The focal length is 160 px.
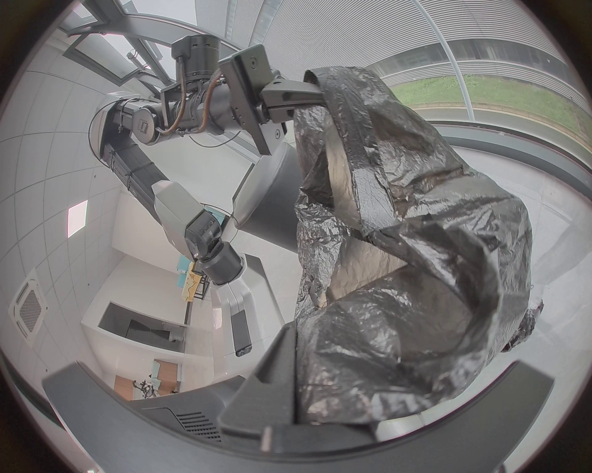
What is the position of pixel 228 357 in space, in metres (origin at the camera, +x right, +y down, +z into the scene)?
(-0.109, 0.194, 0.208)

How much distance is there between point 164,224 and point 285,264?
82.2 cm

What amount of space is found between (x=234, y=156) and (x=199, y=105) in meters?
3.652

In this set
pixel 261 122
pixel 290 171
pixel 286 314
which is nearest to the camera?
pixel 261 122

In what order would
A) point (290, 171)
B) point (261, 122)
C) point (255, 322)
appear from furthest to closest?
point (290, 171) > point (255, 322) > point (261, 122)

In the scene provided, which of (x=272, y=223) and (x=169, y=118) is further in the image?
(x=272, y=223)

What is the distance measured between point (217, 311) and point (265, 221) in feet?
0.832

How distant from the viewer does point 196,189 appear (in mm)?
2884

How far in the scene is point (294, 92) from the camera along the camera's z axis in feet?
0.328

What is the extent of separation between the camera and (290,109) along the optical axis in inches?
4.57

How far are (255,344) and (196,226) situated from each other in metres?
0.229

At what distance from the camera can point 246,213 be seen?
42.5cm

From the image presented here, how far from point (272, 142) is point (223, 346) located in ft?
1.044

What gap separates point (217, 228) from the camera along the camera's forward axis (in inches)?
12.12

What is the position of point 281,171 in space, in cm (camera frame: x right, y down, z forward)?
(-3.6, -16.8, 39.1)

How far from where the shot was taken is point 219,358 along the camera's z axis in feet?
0.690

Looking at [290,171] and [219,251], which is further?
[290,171]

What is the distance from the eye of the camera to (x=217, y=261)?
0.300 metres

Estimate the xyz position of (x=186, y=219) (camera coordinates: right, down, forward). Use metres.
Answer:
(-0.200, -0.032, 0.256)

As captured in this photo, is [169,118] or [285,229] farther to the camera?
[285,229]

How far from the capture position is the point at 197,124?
0.470 ft

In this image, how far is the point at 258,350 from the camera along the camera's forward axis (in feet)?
0.675

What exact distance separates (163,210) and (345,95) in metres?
0.306
